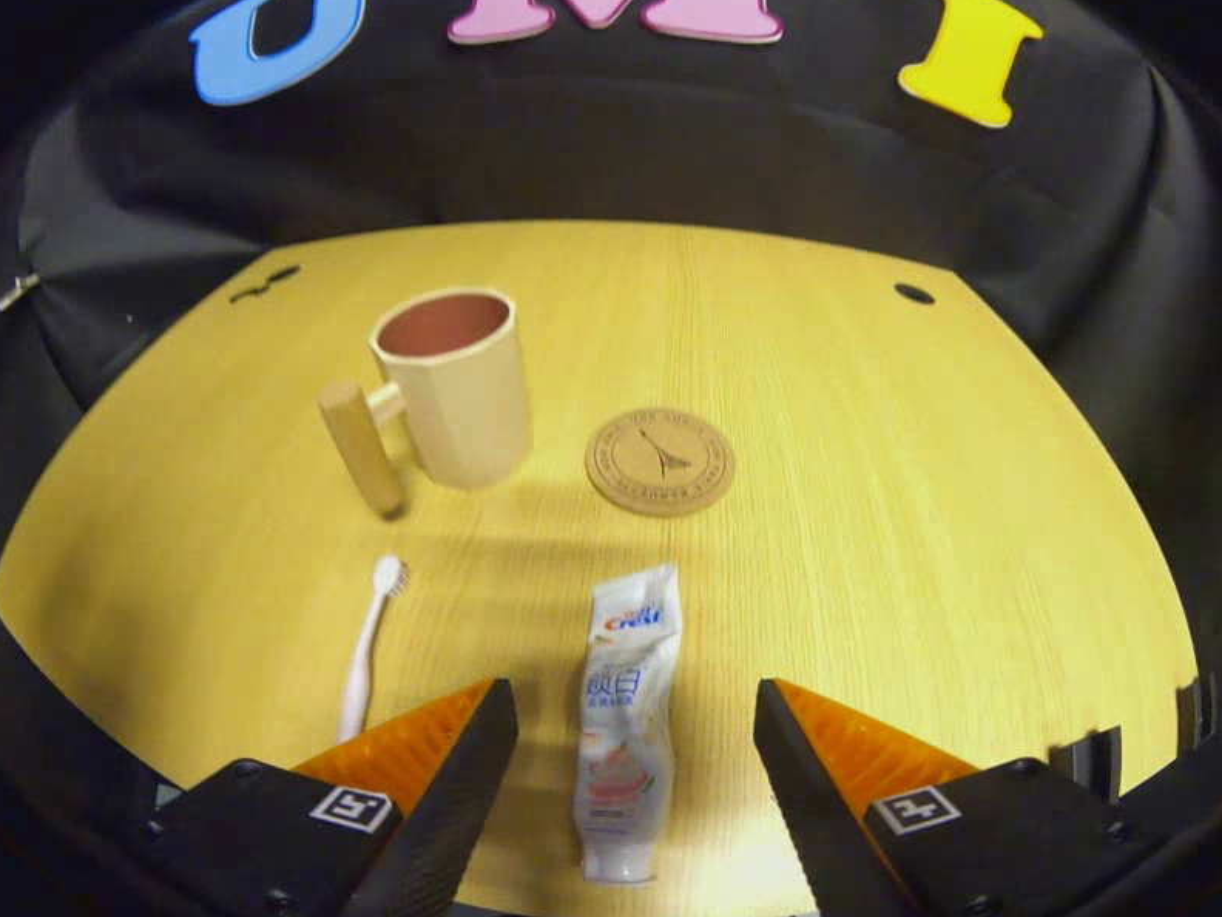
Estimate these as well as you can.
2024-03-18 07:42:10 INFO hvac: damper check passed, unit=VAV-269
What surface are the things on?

A light wooden table

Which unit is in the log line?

The log line gives the unit as VAV-269.

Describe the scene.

A gripper with black and orange fingers reaches over a light wooden table holding a mug, a round coaster, a toothbrush and a tube of toothpaste. Behind the table is a dark cloth backdrop with colourful letters on it.

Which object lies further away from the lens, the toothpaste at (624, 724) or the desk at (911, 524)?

The desk

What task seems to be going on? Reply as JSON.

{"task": "picking up or moving an item on the table with a gripper"}

